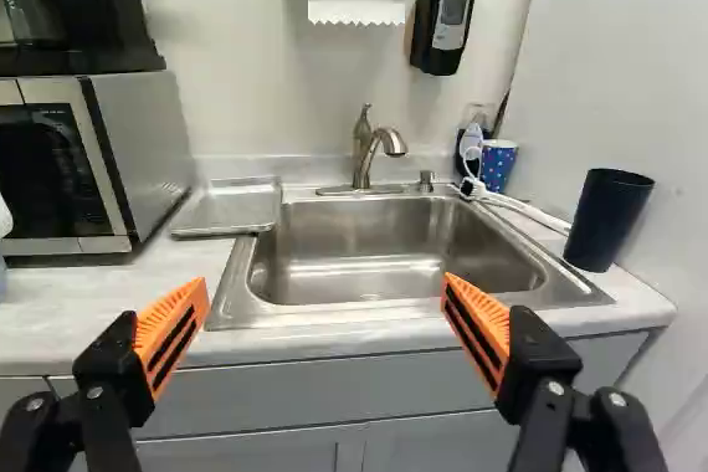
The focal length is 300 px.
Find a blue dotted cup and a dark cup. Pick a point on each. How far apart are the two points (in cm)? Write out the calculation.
Blue dotted cup: pixel (497, 164), depth: about 78.9 cm
Dark cup: pixel (609, 217), depth: about 47.8 cm
Gap in the image plane: about 13.8 cm
Depth gap = 78.9 - 47.8 = 31.1 cm
Straight-line distance = sqrt(gap in the image plane^2 + depth gap^2) = sqrt(13.8^2 + 31.1^2) = 34.0 cm
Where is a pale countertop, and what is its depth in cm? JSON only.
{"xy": [62, 303], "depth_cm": 45.9}
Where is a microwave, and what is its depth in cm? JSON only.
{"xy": [155, 147], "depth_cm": 62.9}
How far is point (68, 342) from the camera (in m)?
0.40
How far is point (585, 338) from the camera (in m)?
0.45
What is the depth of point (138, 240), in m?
0.55
